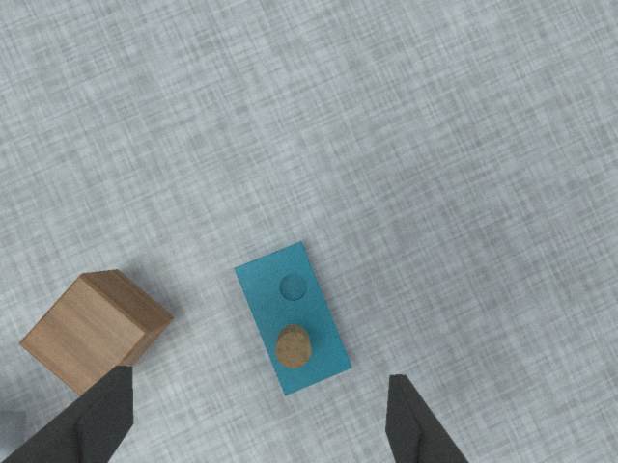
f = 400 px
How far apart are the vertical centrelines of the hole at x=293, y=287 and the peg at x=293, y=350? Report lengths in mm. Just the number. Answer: 26
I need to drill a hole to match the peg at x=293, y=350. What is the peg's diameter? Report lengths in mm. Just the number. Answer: 16
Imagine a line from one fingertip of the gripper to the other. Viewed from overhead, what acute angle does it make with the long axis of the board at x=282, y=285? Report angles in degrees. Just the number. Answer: 66
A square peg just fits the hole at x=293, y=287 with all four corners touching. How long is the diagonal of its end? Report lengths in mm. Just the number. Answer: 13
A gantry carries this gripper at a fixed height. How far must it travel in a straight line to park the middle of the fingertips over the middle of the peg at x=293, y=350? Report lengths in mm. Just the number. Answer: 11
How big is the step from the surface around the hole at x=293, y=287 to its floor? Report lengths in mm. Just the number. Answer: 4
